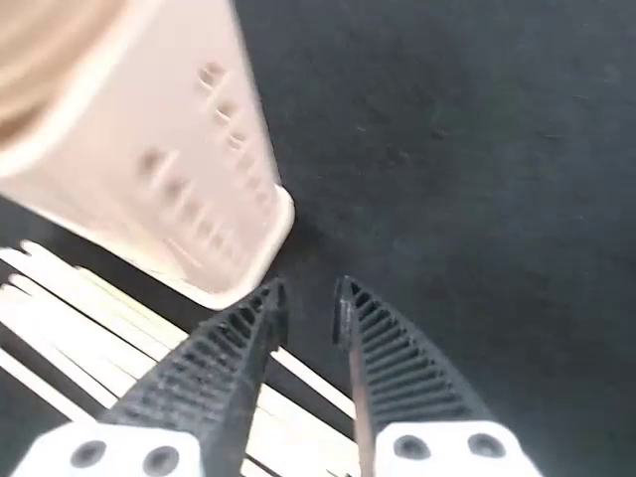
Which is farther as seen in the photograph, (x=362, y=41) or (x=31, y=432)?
(x=362, y=41)

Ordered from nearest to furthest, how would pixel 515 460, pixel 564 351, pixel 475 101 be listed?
1. pixel 515 460
2. pixel 564 351
3. pixel 475 101

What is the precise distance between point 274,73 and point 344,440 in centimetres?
19.4

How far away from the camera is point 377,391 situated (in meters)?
0.089

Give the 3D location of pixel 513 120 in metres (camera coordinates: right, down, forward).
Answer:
(0.106, -0.059, 0.238)

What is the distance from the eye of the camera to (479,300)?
8.45 inches

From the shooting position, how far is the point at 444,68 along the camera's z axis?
0.249m

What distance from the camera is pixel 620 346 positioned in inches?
8.05

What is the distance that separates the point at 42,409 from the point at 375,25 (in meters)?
0.265

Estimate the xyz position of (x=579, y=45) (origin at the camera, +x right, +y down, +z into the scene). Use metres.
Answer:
(0.146, -0.102, 0.247)

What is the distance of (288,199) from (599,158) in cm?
15.9

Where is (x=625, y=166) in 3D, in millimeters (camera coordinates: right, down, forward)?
(157, -33, 227)

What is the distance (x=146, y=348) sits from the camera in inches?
8.57

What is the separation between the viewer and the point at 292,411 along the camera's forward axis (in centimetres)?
20.6

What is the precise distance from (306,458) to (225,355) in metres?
0.126

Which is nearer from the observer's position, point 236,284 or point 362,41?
point 236,284

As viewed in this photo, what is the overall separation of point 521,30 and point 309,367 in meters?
0.215

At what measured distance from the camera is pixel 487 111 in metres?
0.241

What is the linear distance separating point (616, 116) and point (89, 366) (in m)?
0.293

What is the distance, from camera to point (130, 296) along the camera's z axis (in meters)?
0.225

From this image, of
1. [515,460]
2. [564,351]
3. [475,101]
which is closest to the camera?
[515,460]

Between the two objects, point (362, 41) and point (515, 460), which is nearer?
point (515, 460)

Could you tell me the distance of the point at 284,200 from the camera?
228 mm
